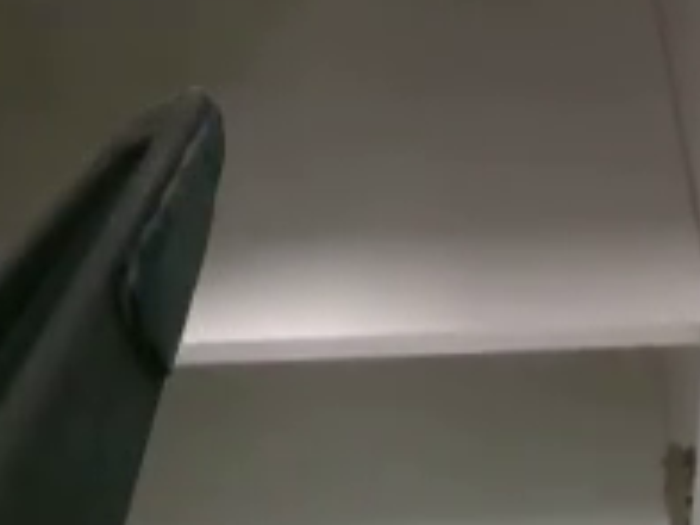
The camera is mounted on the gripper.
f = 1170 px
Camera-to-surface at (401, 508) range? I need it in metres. 0.878 metres
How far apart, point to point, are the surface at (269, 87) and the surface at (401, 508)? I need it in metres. 0.320 metres
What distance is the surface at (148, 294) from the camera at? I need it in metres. 0.109 metres
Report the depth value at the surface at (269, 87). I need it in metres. 0.821 metres
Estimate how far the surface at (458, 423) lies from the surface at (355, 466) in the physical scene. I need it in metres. 0.083 metres
